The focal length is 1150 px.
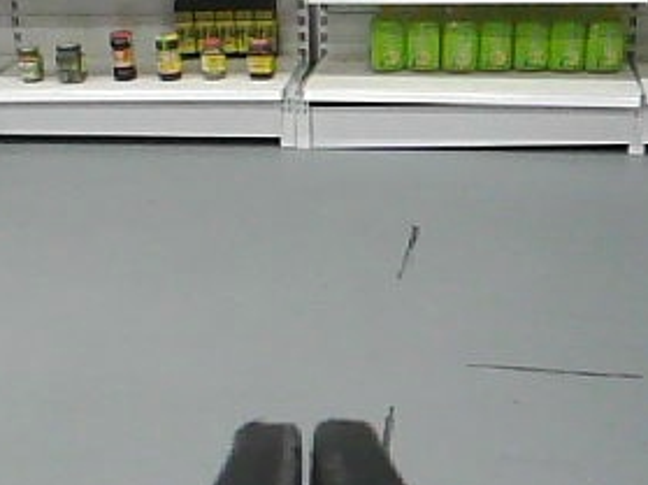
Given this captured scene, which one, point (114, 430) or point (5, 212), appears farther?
point (5, 212)

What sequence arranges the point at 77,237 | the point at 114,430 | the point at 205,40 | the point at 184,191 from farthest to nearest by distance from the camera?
the point at 205,40
the point at 184,191
the point at 77,237
the point at 114,430

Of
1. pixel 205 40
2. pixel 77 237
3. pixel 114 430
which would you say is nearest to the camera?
pixel 114 430

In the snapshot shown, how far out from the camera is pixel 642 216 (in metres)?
2.670

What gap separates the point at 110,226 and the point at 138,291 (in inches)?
14.92

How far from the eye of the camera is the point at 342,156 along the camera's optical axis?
310.9 cm

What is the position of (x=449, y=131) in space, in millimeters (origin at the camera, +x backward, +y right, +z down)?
(-3122, 338, -303)

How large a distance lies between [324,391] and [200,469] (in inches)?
11.70

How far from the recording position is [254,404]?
6.384 ft

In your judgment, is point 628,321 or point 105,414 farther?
point 628,321

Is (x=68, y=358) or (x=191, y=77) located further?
(x=191, y=77)

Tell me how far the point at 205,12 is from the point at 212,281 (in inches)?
48.19

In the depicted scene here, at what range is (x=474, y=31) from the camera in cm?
320.3

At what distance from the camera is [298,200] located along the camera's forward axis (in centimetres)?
281.6

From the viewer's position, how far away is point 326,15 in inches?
135.42

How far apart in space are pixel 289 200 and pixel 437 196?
0.366 metres

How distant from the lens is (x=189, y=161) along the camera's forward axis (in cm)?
310.2

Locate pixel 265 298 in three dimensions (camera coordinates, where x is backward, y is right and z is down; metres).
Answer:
(-2.325, -0.120, 0.114)

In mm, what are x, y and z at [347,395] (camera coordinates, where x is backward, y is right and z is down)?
(-1973, 38, 263)

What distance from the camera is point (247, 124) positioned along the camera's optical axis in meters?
3.186

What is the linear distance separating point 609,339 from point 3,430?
108.6 centimetres

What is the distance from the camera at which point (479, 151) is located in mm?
3099

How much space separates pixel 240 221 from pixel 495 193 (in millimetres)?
637
